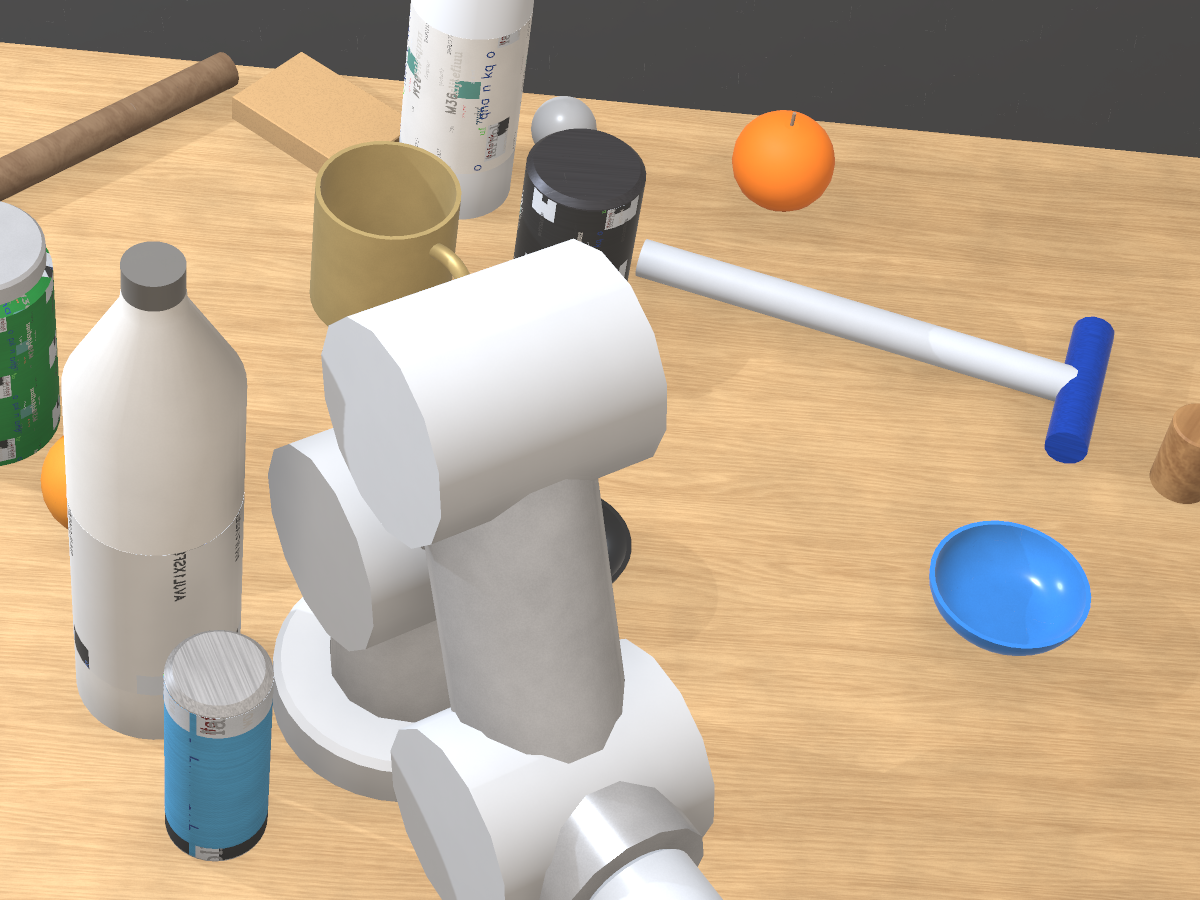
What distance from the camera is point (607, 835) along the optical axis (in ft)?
3.830

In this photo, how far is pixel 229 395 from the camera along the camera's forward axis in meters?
1.196

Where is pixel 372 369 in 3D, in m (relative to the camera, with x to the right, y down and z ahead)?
(-0.100, -0.035, 1.108)

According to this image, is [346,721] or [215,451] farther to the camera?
[346,721]

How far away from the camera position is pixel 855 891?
52.76 inches

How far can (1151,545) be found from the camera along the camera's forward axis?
1534mm

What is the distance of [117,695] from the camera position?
1326 mm

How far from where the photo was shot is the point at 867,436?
61.66 inches

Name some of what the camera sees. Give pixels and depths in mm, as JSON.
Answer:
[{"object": "hammer", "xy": [911, 338], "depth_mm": 1599}, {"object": "bottle", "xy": [151, 488], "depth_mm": 1199}]

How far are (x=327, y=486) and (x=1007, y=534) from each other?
473 mm

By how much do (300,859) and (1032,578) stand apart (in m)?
0.472

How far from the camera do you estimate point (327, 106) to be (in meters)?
1.682

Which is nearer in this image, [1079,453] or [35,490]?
[35,490]

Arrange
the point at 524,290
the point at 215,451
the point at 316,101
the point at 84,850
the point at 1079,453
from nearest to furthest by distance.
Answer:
the point at 524,290 < the point at 215,451 < the point at 84,850 < the point at 1079,453 < the point at 316,101

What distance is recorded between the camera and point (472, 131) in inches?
62.89

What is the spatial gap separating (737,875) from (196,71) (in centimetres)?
68.1

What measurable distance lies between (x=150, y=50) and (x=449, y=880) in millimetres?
960

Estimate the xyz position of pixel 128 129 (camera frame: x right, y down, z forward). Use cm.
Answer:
(-30.9, -21.0, 164.9)
